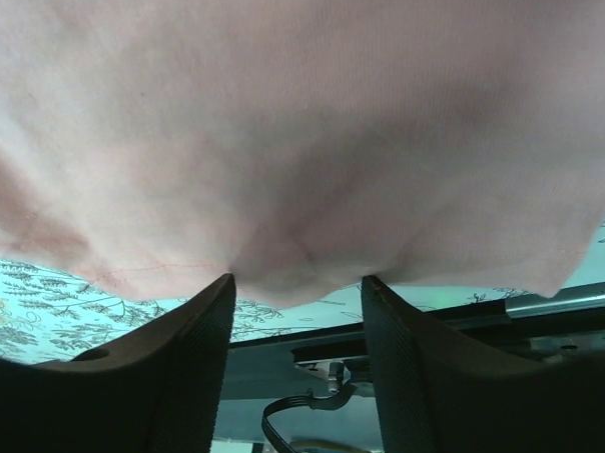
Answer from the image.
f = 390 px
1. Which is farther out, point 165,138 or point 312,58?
Point 165,138.
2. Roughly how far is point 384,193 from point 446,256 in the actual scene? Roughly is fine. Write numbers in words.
Thirty-seven millimetres.
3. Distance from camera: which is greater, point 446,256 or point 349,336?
Point 349,336.
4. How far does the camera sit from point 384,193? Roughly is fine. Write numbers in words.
One hundred seven millimetres.
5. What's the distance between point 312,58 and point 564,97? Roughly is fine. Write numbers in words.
Fifty millimetres.
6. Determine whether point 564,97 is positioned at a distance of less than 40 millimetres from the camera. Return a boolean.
False
